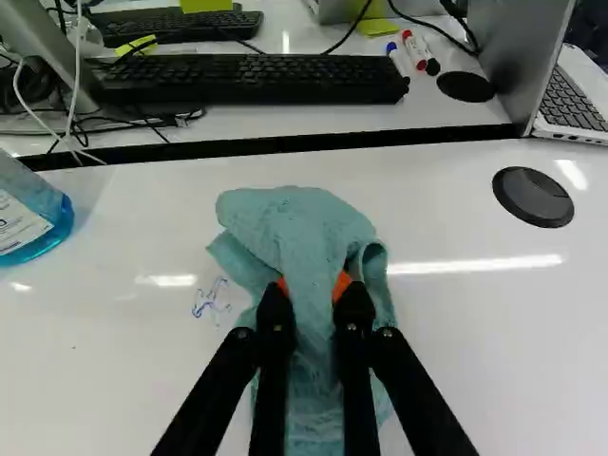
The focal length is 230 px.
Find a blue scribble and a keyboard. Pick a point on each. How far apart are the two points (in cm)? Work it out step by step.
Blue scribble: at (207, 299), depth ≈ 20.8 cm
Keyboard: at (210, 78), depth ≈ 31.9 cm
Difference in the image plane ≈ 28.7 cm
Depth difference = 31.9 - 20.8 = 11.1 cm
Total distance = √(difference in the image plane² + depth difference²) = √(28.7² + 11.1²) = 30.8 cm
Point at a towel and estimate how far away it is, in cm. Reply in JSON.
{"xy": [296, 233], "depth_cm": 12.7}
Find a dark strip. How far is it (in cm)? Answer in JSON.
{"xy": [283, 144], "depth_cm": 31.0}
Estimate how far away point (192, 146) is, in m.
0.305
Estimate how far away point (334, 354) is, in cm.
11.3
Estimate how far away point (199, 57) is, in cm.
36.0
